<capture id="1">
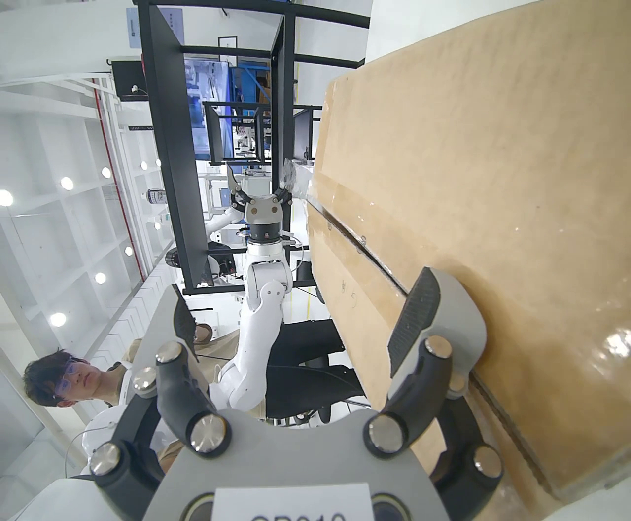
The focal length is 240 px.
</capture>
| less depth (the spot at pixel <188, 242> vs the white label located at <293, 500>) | The white label located at <293, 500>. |
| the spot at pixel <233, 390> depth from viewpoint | 0.560 m. |
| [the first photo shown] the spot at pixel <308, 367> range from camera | 0.919 m. |
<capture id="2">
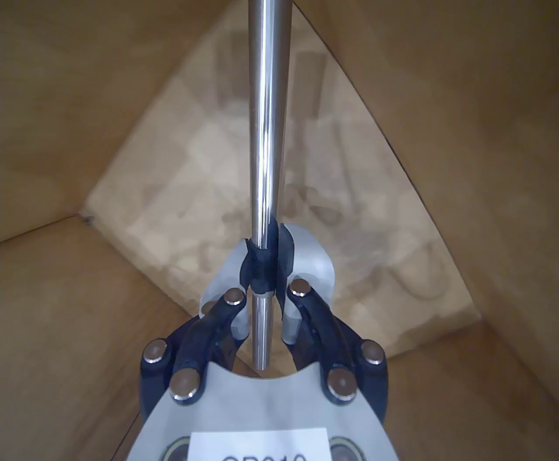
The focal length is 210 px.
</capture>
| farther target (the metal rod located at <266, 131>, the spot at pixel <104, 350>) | The spot at pixel <104, 350>. |
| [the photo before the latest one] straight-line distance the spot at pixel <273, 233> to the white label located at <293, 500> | 0.448 m. |
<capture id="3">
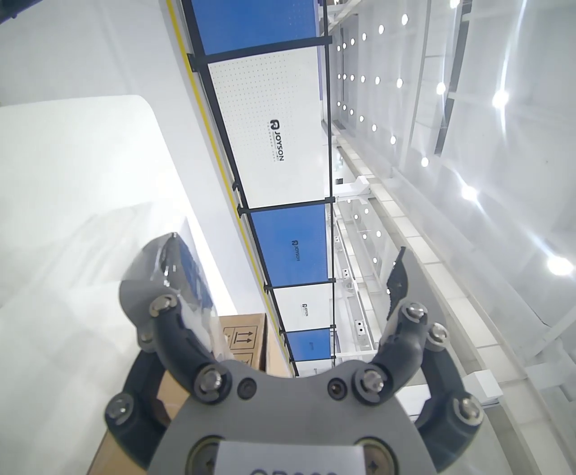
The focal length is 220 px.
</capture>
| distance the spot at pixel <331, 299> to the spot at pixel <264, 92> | 3.086 m. |
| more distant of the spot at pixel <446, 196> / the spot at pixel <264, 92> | The spot at pixel <446, 196>. |
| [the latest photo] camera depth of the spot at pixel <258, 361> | 0.254 m. |
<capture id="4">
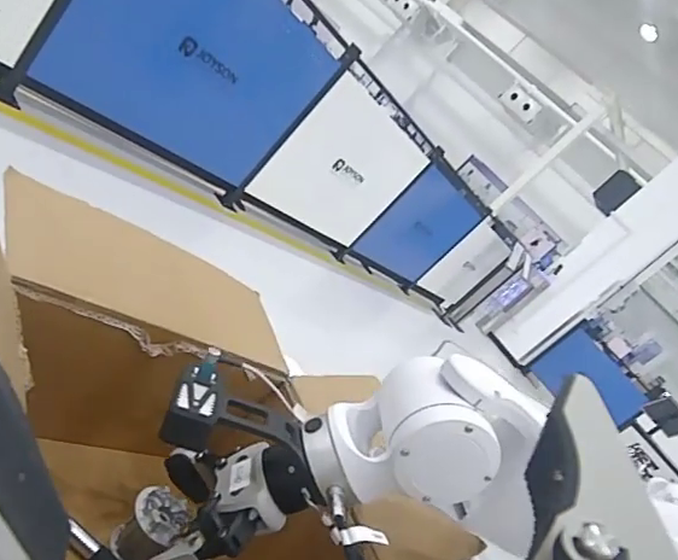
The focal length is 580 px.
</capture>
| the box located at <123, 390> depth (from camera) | 0.499 m. |
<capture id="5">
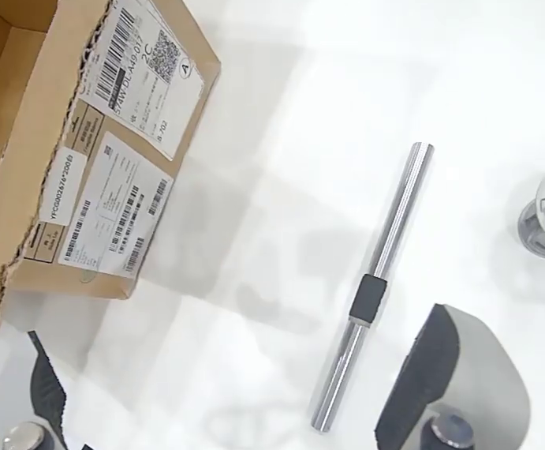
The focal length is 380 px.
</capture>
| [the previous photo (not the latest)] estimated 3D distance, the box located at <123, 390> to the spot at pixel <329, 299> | 3.322 m. |
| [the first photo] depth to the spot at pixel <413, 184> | 0.113 m. |
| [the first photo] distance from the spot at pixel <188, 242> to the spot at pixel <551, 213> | 0.820 m. |
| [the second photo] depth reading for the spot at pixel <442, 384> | 0.151 m. |
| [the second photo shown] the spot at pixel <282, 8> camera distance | 0.067 m. |
